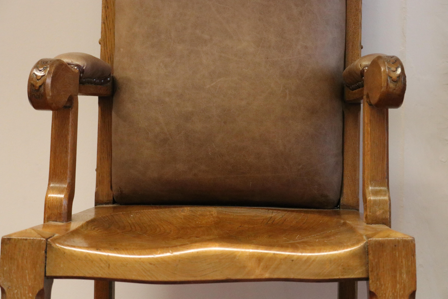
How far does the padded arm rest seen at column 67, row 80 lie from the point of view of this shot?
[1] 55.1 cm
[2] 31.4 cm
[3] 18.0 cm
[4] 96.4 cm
4
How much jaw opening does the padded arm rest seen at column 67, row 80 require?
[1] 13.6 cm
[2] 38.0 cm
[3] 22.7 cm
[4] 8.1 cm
4
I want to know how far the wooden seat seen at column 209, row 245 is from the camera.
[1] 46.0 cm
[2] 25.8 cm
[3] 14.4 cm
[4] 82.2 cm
4
